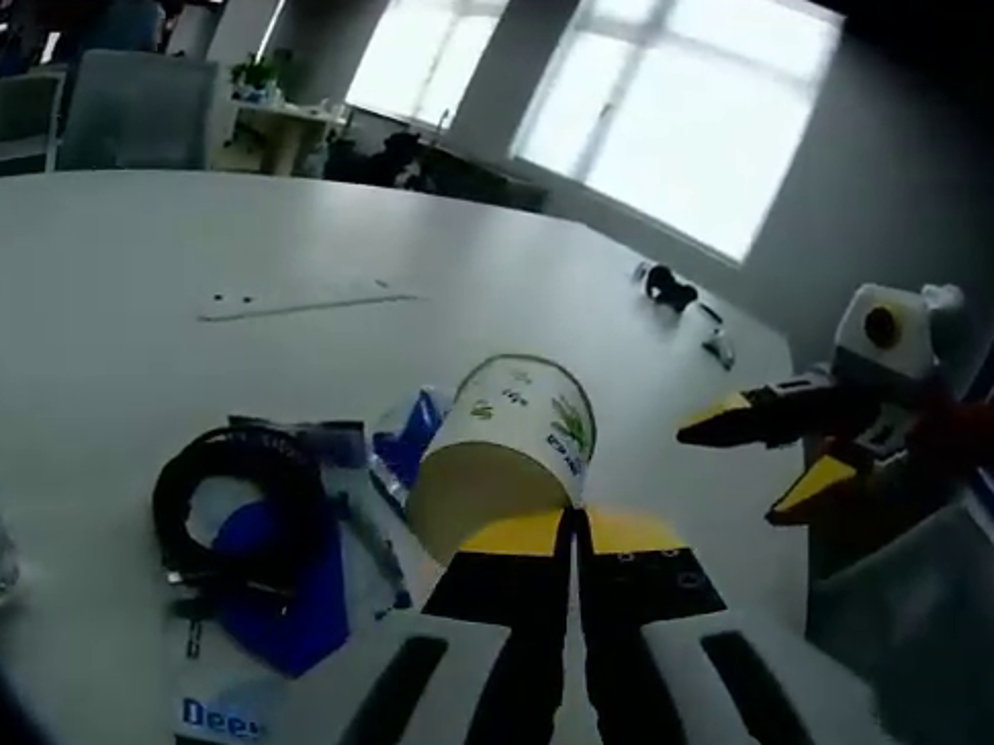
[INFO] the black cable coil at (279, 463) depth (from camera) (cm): 21.2
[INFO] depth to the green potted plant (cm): 223.2
